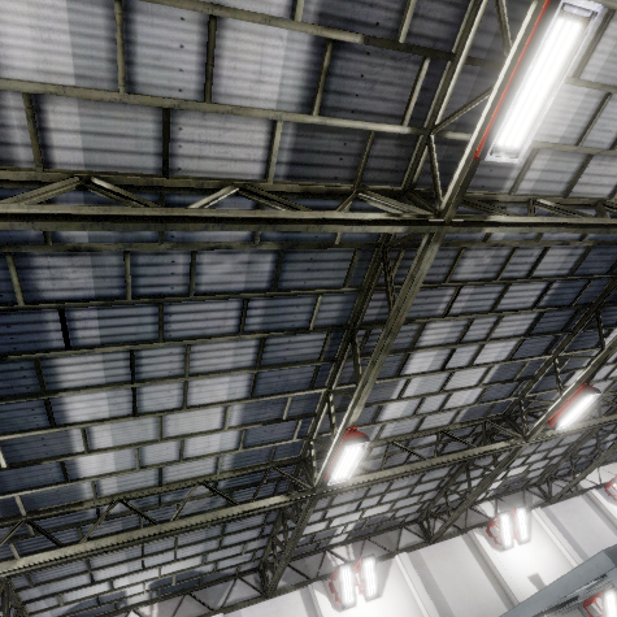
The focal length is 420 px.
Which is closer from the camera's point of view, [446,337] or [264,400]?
[264,400]

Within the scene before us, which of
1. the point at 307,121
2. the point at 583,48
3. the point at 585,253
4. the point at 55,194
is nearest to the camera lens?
the point at 55,194

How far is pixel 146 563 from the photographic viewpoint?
12.1m

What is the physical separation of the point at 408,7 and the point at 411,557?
18935 millimetres

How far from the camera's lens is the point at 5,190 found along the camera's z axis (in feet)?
15.4

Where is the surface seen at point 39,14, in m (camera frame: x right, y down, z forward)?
(-2.62, -2.84, 3.95)

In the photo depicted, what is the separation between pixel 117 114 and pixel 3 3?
51.0 inches

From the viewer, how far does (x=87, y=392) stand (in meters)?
6.98

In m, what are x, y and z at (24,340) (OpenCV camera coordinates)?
(-4.33, 0.50, 5.97)

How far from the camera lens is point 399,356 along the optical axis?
33.0ft

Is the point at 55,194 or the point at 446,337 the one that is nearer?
the point at 55,194

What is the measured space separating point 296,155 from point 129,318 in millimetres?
3596

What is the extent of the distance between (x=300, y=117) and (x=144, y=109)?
1940mm

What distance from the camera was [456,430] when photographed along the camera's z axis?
557 inches

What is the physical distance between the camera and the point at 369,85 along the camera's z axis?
570 cm

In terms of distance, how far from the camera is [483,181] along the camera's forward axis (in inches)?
298

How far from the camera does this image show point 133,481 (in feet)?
30.2

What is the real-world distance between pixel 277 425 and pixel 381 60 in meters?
7.66

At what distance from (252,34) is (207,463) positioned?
8.75 meters

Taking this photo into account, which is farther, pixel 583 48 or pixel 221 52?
pixel 583 48

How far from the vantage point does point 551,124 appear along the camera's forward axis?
24.1 feet

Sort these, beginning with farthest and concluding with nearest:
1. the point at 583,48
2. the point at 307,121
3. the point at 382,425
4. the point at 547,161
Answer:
the point at 382,425
the point at 547,161
the point at 583,48
the point at 307,121

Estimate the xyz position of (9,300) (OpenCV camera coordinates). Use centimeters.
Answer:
(-419, -10, 552)
